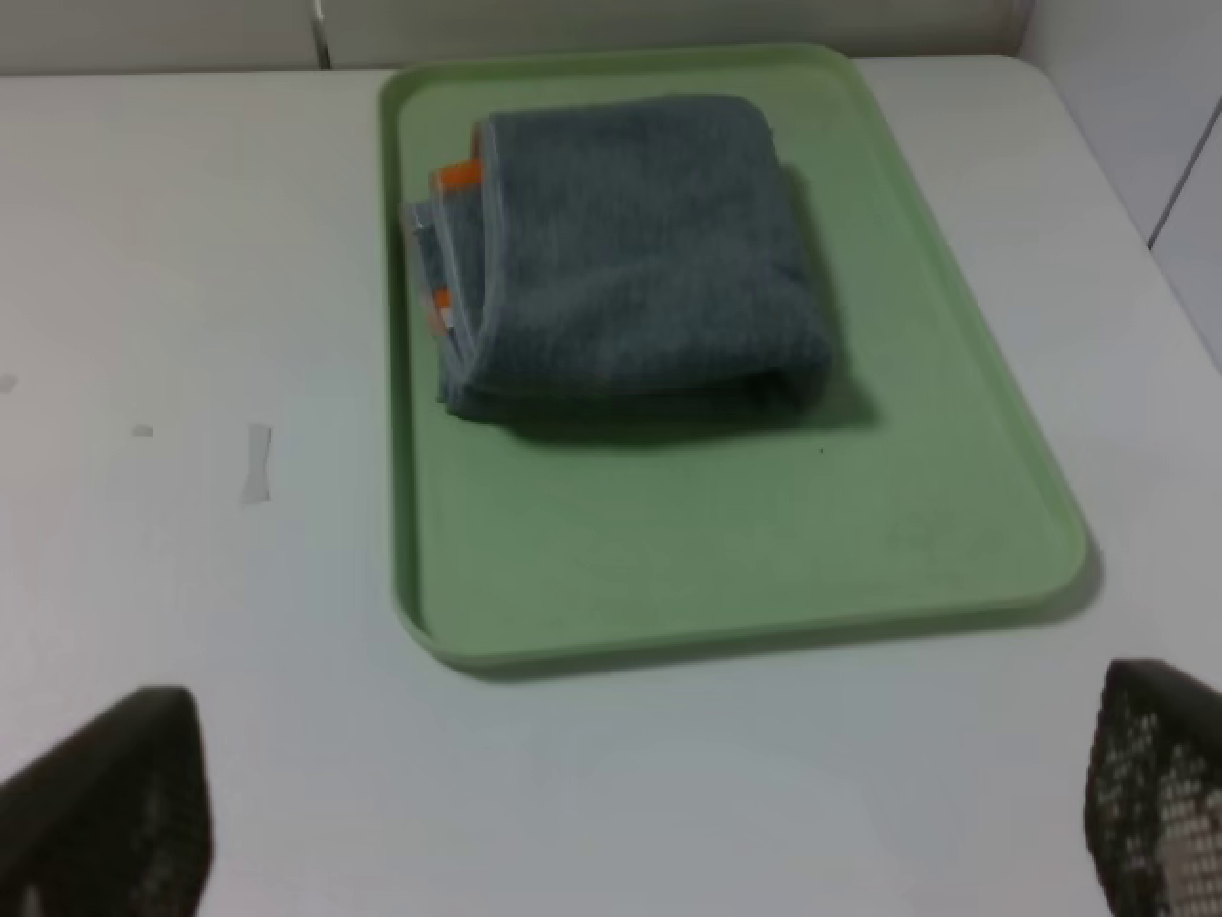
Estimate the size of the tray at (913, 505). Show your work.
Actual span ≈ 26.1 cm
Edge pixels: (390, 372), (979, 313)
Apparent span = sqrt((979 - 390)^2 + (372 - 313)^2) = 592 px
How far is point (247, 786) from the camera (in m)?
0.384
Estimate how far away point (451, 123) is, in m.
0.605
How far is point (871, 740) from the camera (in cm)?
40.1
